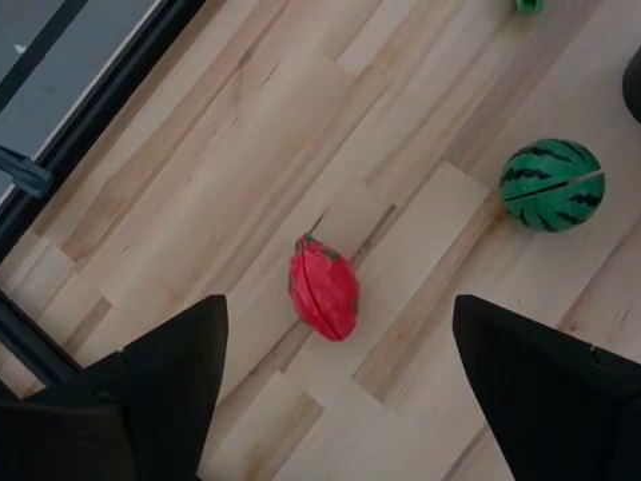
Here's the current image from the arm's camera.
Q: Tell me the distance from the viewpoint to the surface at [243, 321]. Report lengths in meters.
A: 0.337 m
Q: Estimate how far from the lens the surface at [20, 185] is. Report lengths in meters.
A: 0.346 m
Q: Estimate the distance between the camera and the surface at [640, 134]. Report lengths in meters.
A: 0.329 m
